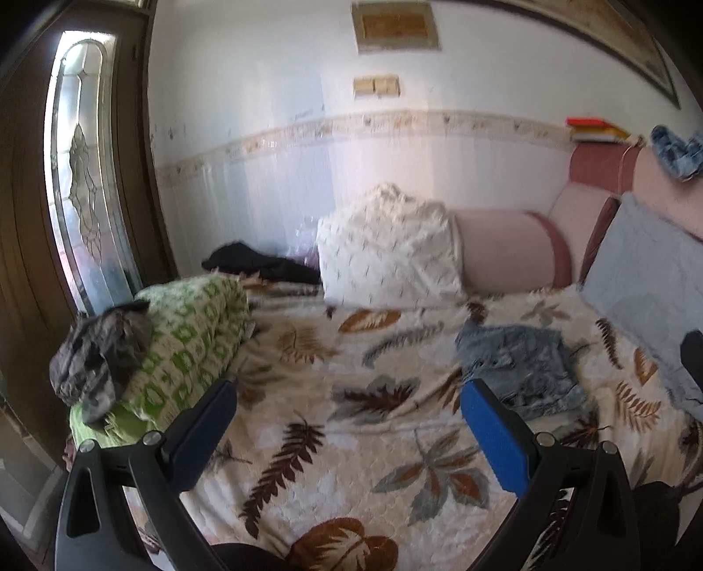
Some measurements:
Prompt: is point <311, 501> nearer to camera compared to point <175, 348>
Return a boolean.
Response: true

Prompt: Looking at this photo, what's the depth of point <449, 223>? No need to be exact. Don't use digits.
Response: seventy-one centimetres

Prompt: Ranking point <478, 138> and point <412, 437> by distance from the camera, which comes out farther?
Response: point <478, 138>

